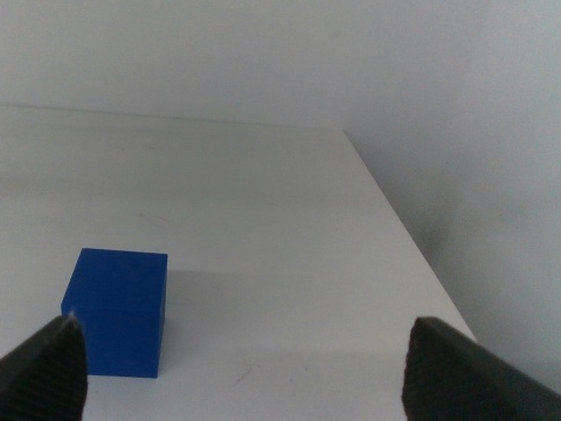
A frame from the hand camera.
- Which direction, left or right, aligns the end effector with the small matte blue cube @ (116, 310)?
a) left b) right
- a
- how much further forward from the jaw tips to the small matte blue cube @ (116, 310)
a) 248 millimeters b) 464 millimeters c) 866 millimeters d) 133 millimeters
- d
